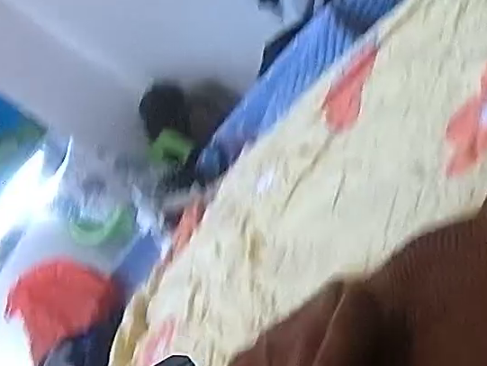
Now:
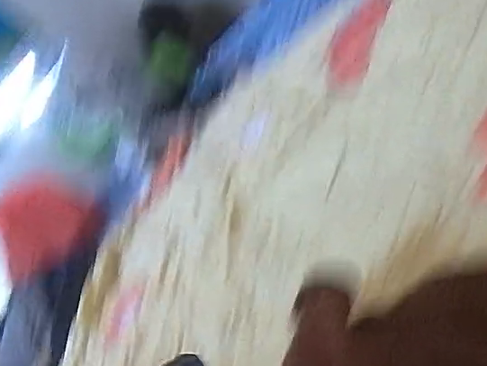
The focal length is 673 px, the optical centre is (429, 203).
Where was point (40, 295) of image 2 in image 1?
[67, 360]
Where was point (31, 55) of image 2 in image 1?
[38, 151]
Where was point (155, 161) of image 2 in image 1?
[172, 226]
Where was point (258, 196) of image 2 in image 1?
[273, 227]
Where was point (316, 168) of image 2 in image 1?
[321, 195]
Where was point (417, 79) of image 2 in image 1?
[399, 111]
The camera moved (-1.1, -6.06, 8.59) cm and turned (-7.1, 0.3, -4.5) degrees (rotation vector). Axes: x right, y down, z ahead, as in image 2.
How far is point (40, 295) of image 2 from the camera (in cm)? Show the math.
Same point in image 1: (67, 360)
Lens distortion: too large to triangulate
Depth ~ 108.2 cm
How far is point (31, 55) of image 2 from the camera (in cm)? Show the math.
Same point in image 1: (38, 151)
Lens distortion: too large to triangulate
Depth ~ 233.9 cm
